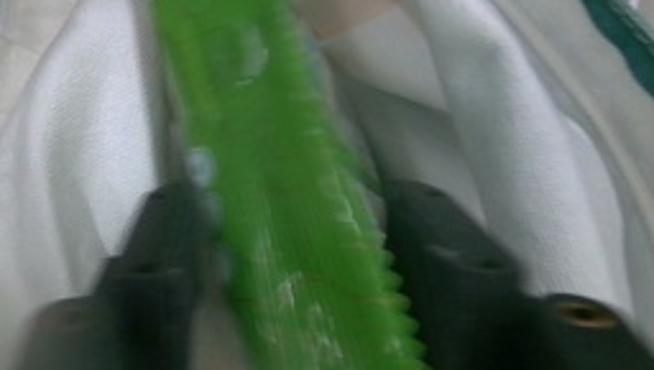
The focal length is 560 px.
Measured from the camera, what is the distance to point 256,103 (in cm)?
9.4

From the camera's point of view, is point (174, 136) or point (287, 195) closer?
point (287, 195)

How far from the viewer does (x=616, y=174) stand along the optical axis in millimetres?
137

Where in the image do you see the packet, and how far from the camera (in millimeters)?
[251,77], 95 millimeters

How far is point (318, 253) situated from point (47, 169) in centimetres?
5.7

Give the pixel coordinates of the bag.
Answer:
(496, 141)

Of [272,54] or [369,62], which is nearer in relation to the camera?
[272,54]

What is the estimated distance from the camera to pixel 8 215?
9.9 centimetres

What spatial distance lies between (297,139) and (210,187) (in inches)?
0.75

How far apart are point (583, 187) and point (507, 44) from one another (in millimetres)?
36

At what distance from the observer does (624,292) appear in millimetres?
131

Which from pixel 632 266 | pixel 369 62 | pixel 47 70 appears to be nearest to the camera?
pixel 47 70

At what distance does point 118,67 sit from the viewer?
0.114 metres

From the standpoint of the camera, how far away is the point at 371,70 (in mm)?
185

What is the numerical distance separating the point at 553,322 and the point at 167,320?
4.8 cm

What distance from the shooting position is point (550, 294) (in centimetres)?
7.7

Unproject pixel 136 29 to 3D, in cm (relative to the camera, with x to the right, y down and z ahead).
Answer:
(-4.3, -3.5, 12.0)

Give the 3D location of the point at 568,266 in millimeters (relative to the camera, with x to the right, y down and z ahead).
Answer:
(46, 16, 115)

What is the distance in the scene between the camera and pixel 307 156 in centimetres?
8.8
